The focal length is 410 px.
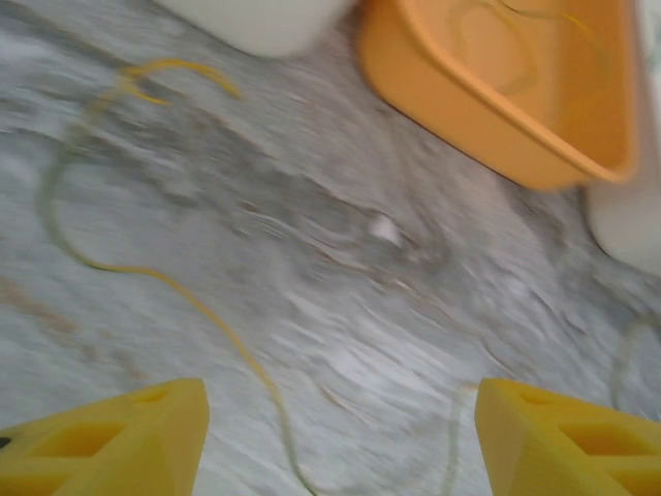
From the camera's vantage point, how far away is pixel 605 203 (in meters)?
0.373

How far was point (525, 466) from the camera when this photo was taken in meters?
0.071

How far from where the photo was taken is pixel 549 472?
0.063 m

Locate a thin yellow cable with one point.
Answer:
[202, 308]

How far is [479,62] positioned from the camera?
1.192ft

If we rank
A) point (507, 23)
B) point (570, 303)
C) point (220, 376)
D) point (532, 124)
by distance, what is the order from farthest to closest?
1. point (507, 23)
2. point (570, 303)
3. point (532, 124)
4. point (220, 376)

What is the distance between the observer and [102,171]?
19.7cm

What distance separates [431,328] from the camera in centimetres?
27.3

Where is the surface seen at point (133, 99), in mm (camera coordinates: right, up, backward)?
(-106, 78, -212)

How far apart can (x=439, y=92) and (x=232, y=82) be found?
0.425ft

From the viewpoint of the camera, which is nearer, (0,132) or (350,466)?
(0,132)

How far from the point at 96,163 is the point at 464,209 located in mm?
249

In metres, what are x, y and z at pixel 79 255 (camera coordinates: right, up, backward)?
(-0.117, -0.003, -0.184)

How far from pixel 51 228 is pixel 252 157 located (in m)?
0.108

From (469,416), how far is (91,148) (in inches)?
10.88

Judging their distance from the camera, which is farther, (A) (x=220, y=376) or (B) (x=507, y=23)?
(B) (x=507, y=23)

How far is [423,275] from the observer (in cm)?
28.1

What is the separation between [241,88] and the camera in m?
0.245
